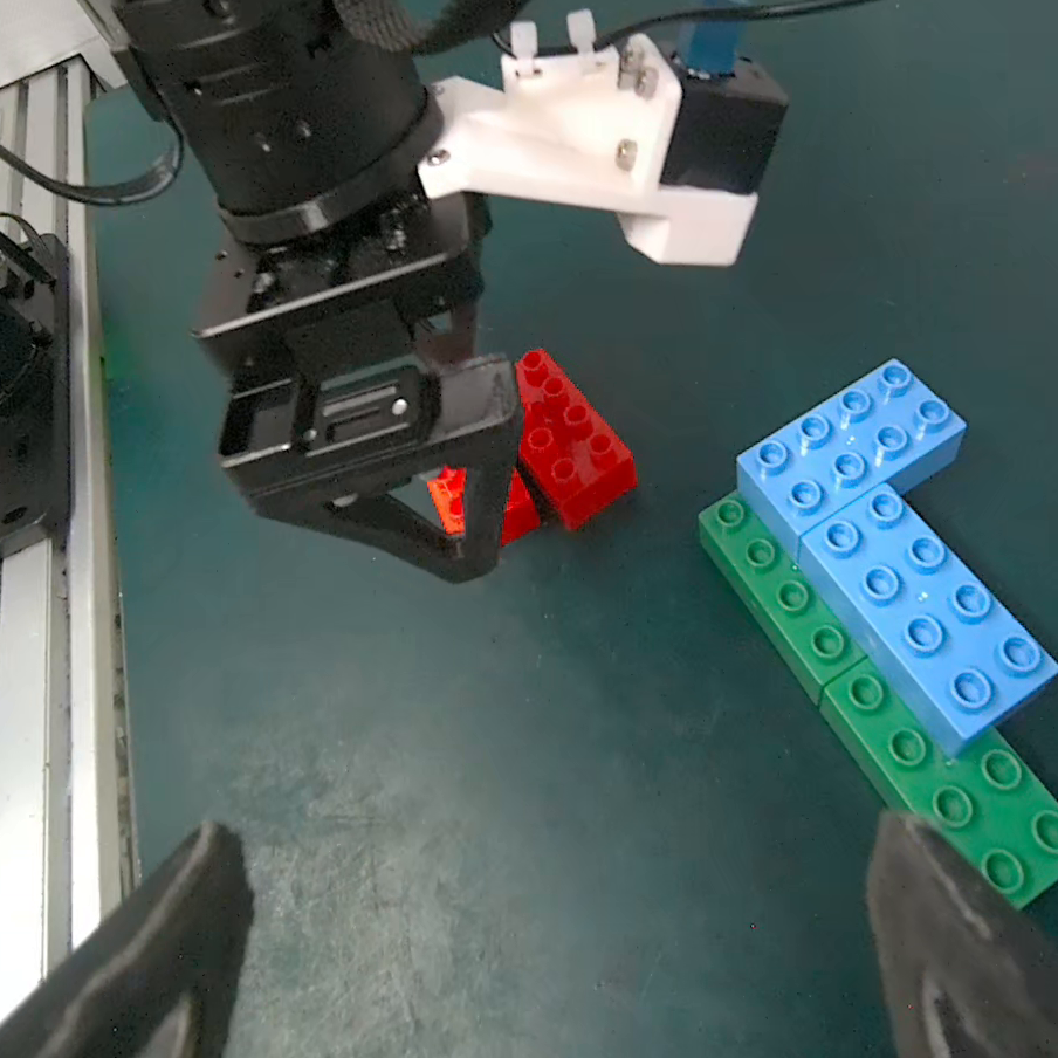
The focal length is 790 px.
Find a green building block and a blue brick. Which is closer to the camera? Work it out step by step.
Green building block: pixel (758, 569), depth ~ 25.8 cm
Blue brick: pixel (938, 632), depth ~ 21.7 cm
Comparison: 21.7 < 25.8
Closer: blue brick
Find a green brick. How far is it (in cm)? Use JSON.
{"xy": [977, 794], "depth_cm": 21.5}
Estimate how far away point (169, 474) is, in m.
0.351
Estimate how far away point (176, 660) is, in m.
0.298
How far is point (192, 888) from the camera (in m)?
0.083
